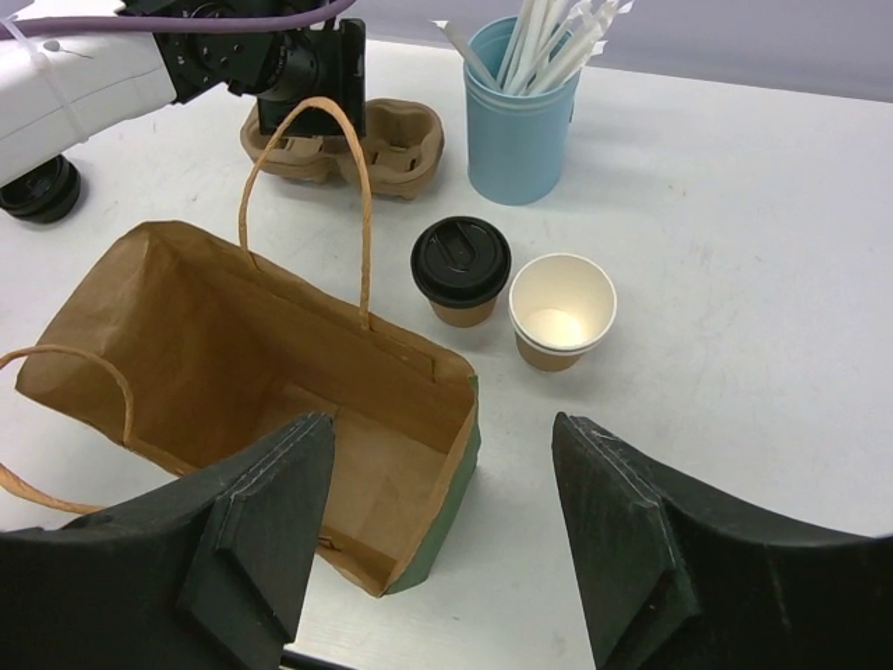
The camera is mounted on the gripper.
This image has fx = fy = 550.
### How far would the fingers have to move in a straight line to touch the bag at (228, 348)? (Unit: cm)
Around 32.6 centimetres to the bag at (228, 348).

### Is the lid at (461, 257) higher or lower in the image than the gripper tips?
The lid at (461, 257) is higher in the image.

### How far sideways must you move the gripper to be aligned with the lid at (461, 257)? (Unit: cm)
Looks like 1.8 centimetres right.

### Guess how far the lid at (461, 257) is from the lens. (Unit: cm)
Estimated at 47.7 centimetres.

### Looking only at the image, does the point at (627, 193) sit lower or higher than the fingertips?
In the image, the point at (627, 193) appears higher than the fingertips.

